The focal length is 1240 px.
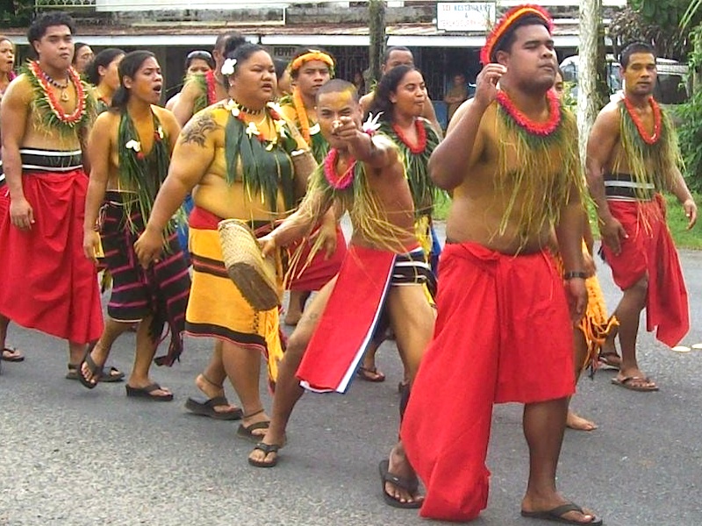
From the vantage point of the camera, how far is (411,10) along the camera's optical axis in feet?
80.2

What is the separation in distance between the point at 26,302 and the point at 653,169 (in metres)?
3.66

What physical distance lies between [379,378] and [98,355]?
1.59 m

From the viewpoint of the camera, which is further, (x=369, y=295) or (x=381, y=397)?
(x=381, y=397)

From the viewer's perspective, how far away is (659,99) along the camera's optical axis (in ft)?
66.4

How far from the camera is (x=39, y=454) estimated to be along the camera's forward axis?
5.67 metres

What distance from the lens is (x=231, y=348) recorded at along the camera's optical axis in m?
5.87

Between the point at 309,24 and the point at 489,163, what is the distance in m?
21.2

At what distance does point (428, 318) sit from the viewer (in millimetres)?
5117

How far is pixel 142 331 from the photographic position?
264 inches

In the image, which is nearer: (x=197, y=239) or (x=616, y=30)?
(x=197, y=239)

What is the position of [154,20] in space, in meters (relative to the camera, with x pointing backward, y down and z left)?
(-27.48, -5.38, 4.35)

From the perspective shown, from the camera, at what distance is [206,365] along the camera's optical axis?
748cm

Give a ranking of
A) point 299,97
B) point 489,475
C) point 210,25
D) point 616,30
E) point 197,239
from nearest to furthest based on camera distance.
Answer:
point 489,475 → point 197,239 → point 299,97 → point 616,30 → point 210,25

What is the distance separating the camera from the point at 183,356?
7707 millimetres

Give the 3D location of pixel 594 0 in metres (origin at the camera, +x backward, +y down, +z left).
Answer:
(-14.13, -3.00, -2.78)

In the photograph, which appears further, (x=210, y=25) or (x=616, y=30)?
(x=210, y=25)

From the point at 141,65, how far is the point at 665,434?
328 cm

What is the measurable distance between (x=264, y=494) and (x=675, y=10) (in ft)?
40.7

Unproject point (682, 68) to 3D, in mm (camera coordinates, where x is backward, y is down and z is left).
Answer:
(-20391, -3199, -5453)

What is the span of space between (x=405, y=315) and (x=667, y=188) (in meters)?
2.48

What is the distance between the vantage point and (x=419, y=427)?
466 cm

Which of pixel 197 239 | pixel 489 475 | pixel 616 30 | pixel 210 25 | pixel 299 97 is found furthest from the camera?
pixel 210 25
